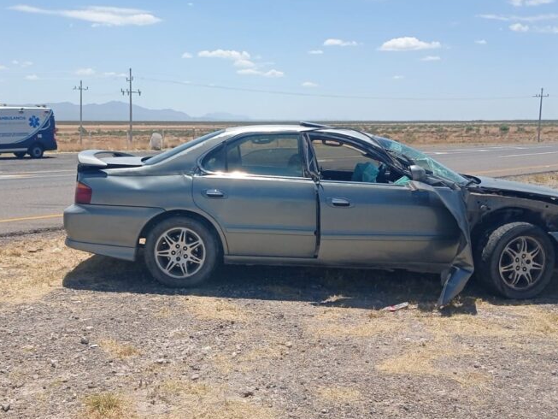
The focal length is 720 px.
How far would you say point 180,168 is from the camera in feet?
22.0

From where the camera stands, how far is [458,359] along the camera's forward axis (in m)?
4.97

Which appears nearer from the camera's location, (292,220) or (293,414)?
(293,414)

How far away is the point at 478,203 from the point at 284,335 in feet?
8.09

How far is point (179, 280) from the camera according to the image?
6518 millimetres

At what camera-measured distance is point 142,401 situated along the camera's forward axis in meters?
4.08

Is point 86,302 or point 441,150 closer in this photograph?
point 86,302

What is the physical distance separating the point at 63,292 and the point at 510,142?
174 feet

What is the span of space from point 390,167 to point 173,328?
2.65 m

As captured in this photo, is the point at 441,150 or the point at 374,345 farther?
the point at 441,150

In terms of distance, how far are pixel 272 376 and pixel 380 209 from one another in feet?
7.96

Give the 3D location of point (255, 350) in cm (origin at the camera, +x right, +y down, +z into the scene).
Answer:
(-16, 97, 499)

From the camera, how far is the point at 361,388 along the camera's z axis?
4409 millimetres

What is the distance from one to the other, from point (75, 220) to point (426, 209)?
3.22 metres

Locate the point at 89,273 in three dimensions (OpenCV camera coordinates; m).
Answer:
(-1.87, 0.63, 7.02)

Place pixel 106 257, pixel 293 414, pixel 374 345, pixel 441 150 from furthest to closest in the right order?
pixel 441 150, pixel 106 257, pixel 374 345, pixel 293 414

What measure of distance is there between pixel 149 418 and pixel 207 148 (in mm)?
3377

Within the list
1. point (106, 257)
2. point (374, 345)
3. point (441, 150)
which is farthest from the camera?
point (441, 150)

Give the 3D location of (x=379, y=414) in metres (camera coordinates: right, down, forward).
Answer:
(0.56, 1.14, 4.07)

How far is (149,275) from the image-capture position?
696 cm

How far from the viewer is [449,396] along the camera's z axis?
14.3ft

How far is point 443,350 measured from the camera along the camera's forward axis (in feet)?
16.9

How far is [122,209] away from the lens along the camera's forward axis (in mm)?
6564
